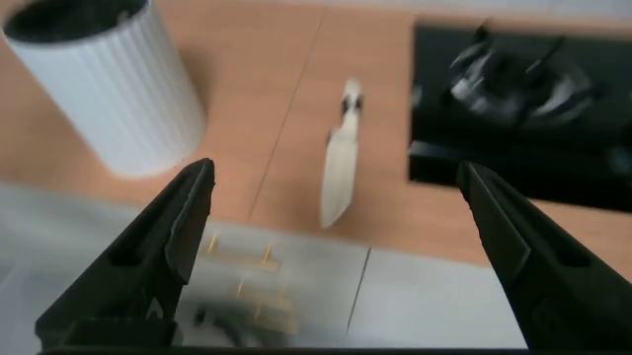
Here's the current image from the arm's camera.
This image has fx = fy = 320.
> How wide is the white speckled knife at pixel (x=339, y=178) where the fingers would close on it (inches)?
1.6in
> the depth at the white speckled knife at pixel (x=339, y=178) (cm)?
41.4cm
